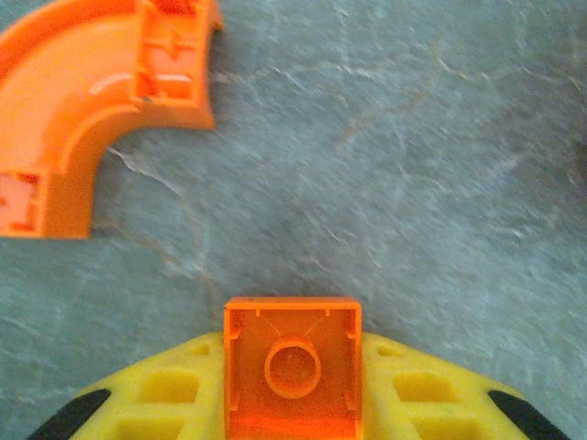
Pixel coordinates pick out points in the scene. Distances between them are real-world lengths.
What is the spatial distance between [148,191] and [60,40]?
42mm

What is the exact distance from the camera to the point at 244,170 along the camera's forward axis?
99 mm

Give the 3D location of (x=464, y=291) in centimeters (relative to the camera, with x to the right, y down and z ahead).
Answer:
(4.5, 2.0, 9.7)

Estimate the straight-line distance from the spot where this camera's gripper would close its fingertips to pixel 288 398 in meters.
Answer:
0.012

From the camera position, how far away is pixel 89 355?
96 millimetres

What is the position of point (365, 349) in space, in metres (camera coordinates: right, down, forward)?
(0.016, 0.031, 0.083)

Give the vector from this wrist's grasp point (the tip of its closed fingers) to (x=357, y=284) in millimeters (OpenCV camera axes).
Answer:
(16, -17, 3)

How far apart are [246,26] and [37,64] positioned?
0.178 feet

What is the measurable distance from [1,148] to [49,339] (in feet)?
0.168

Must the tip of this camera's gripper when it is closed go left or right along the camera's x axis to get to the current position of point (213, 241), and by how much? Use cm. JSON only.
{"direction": "left", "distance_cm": 2.3}

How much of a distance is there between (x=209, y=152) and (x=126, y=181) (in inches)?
0.96

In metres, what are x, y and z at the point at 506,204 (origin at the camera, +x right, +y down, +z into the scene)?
(0.058, -0.003, 0.098)

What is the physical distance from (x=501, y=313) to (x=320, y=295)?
0.161 ft

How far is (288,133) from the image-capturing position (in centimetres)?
9.9

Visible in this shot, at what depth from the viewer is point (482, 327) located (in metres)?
0.096

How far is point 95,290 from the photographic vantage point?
0.318 ft

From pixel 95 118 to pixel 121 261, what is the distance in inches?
1.48

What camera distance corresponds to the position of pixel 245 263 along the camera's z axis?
0.319ft

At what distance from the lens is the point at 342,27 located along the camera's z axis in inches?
3.97

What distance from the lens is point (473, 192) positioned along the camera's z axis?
98 mm

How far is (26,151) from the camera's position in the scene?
8.6 cm
